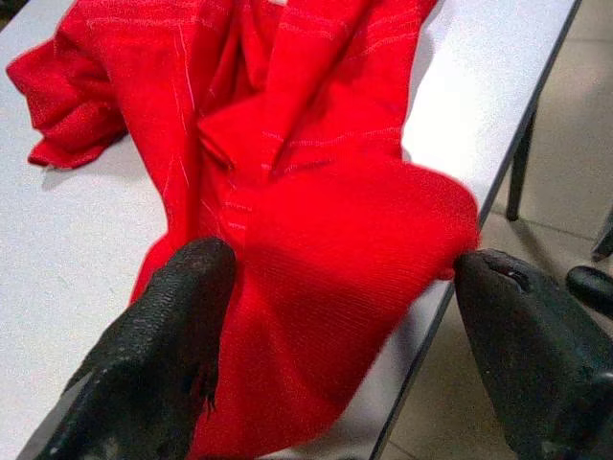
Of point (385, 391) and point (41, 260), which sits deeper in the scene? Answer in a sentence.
Point (41, 260) is deeper.
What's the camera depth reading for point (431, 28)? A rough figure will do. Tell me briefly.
24 centimetres or so.
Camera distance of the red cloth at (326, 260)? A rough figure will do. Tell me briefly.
Maybe 9 centimetres.
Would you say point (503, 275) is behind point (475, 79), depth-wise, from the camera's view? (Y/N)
N
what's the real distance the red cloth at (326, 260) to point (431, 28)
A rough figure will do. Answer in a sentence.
The distance is about 21 centimetres.
